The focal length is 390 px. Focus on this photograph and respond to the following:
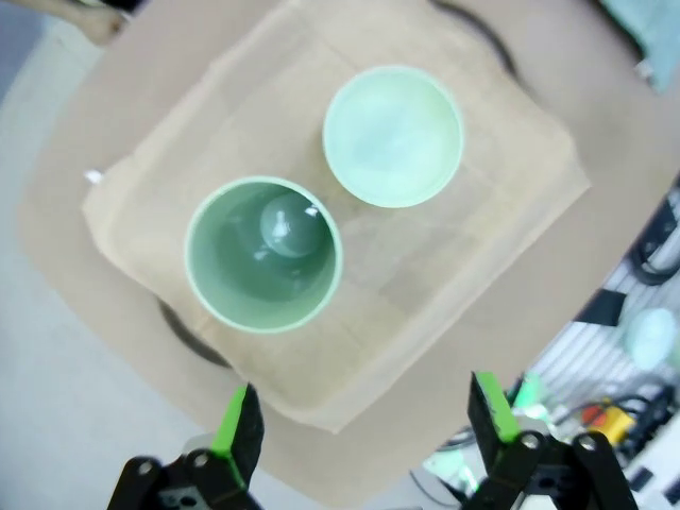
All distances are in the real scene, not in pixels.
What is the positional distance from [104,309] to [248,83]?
28.9cm

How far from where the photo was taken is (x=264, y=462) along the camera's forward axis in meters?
0.423

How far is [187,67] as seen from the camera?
1.084ft

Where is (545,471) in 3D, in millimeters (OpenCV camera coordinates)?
(54, 56, 82)

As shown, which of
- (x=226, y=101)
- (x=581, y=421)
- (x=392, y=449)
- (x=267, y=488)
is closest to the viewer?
(x=226, y=101)

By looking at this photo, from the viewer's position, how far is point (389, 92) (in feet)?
1.017

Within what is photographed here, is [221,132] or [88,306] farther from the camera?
[88,306]

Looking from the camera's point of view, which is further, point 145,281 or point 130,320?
point 130,320

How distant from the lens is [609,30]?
31.9 centimetres

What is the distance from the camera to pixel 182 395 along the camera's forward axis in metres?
0.401

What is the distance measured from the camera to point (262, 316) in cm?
23.4

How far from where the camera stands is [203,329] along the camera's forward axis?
1.198 ft

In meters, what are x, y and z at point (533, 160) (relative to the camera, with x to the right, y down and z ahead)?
(0.187, -0.098, 0.335)

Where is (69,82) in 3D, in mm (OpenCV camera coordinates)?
(-1058, -699, 1124)

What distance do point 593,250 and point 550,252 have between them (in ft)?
0.200

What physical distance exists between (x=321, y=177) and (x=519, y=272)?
0.743 feet

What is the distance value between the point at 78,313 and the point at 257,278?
26.5 centimetres

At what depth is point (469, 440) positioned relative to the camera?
54.0 cm

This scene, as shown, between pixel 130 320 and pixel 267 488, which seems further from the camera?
pixel 267 488

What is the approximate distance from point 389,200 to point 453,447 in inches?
17.57

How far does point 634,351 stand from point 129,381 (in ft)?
5.316

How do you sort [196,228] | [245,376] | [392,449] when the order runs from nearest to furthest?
[196,228]
[245,376]
[392,449]

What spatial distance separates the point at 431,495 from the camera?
0.601m
